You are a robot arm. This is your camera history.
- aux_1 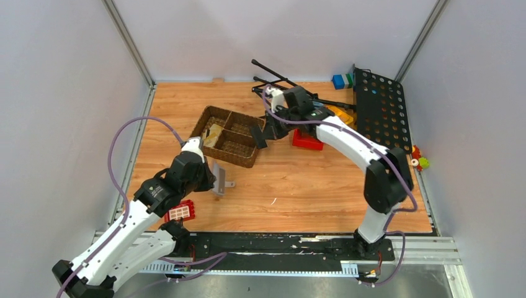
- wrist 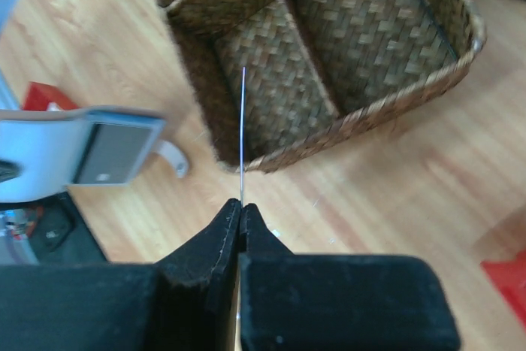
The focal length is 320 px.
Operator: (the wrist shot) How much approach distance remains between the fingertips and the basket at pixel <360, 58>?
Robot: That'd be 0.169 m.
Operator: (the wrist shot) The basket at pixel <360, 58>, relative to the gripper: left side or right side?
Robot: Pretty sure it's right.
